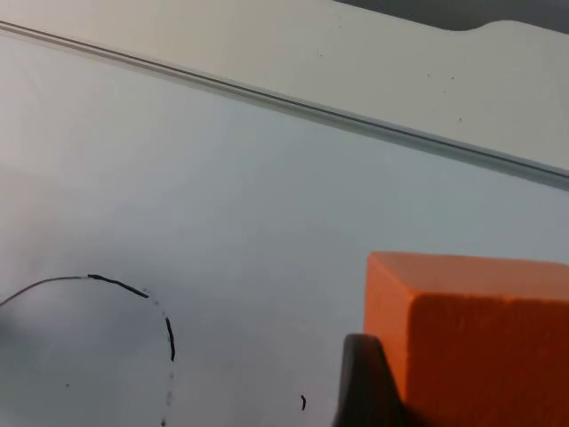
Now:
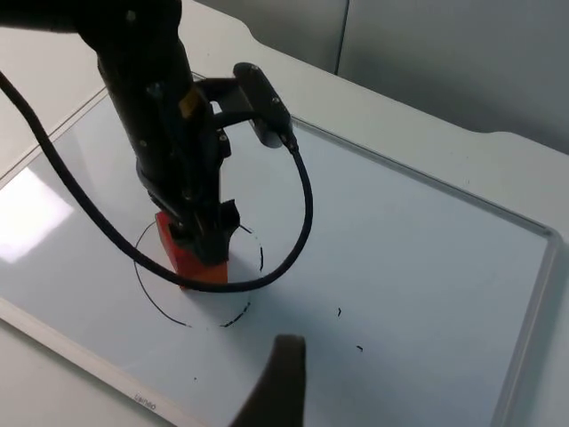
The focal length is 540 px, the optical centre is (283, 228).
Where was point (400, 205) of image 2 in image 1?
[365, 188]
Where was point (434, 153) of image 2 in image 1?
[402, 83]
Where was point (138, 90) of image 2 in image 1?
moved
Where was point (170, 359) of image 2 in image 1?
out of view
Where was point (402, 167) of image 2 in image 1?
[358, 121]
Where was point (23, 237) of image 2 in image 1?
out of view
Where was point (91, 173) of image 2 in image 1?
out of view
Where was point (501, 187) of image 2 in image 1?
[508, 118]
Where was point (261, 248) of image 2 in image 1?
[168, 318]
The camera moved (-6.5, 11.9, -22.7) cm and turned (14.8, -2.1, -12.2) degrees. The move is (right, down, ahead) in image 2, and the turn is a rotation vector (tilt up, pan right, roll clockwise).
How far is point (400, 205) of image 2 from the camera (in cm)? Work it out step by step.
In image 1: (365, 188)
Lens distortion: small
Without the rotation = (365, 188) rotated by (-14.8, 2.1, 12.2) degrees = (379, 349)
Disparity in y = 349 - 205 = 144 px
Pixels from centre = 349 - 228 = 121 px
Depth = (focal length * move down - pixels from centre * move ahead) / disparity = (540 * 11.9 - 121 * (-22.7)) / 144 = (6426 - (-2746.7)) / 144 = 9172.7 / 144 = 63.7 cm
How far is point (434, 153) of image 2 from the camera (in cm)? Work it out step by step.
In image 1: (402, 83)
Lens distortion: small
Without the rotation = (402, 83) rotated by (-14.8, 2.1, 12.2) degrees = (432, 254)
Disparity in y = 254 - 153 = 101 px
Pixels from centre = 254 - 228 = 26 px
Depth = (focal length * move down - pixels from centre * move ahead) / disparity = (540 * 11.9 - 26 * (-22.7)) / 101 = (6426 - (-590.2)) / 101 = 7016.2 / 101 = 69.5 cm
